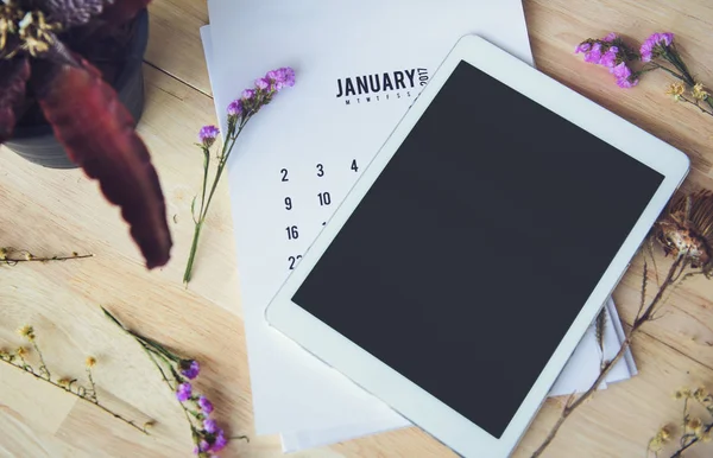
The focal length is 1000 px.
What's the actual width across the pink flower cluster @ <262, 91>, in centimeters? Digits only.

1.7

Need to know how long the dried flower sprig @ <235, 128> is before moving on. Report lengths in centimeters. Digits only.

15.0

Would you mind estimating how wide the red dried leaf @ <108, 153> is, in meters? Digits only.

0.033

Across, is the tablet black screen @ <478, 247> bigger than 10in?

no

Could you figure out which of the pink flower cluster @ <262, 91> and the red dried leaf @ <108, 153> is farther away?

pink flower cluster

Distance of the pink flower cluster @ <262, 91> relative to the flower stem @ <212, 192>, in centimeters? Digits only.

7.5

